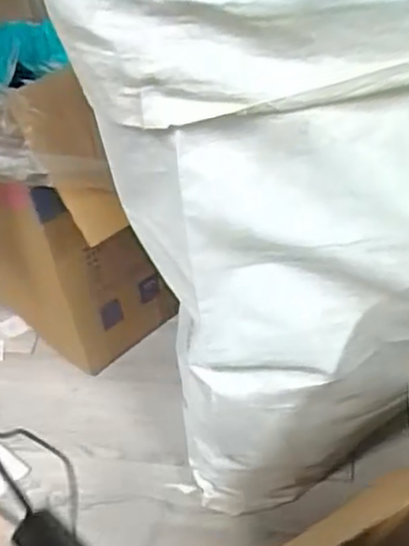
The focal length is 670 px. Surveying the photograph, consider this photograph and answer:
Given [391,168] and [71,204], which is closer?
[391,168]

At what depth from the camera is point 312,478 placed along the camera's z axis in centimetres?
102.7

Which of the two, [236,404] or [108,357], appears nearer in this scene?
[236,404]

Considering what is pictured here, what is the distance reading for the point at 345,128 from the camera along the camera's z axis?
2.186 ft

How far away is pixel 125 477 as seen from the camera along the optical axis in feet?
3.597

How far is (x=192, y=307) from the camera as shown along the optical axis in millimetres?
838

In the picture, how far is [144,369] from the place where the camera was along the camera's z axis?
1227 millimetres

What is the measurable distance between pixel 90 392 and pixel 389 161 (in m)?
0.728

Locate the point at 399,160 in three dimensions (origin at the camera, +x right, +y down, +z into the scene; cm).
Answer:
(20.0, -11.4, 68.9)

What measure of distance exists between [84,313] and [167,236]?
429 mm

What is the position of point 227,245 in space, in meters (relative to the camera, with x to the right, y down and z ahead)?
(0.026, -0.029, 0.734)

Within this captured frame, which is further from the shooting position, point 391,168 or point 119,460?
point 119,460

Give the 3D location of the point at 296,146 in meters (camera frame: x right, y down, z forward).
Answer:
(0.090, -0.122, 0.664)

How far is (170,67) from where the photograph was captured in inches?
24.37

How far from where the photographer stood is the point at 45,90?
33.59 inches

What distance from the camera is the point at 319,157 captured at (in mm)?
674

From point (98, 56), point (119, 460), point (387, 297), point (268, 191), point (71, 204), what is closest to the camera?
point (98, 56)

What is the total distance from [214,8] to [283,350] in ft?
1.297

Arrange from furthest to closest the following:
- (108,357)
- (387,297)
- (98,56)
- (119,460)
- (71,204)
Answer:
(108,357) → (119,460) → (71,204) → (387,297) → (98,56)

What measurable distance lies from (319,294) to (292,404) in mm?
167

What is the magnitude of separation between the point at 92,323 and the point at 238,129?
2.090 feet

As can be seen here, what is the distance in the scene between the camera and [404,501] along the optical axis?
66.2 cm

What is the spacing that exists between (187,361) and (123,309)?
12.09 inches
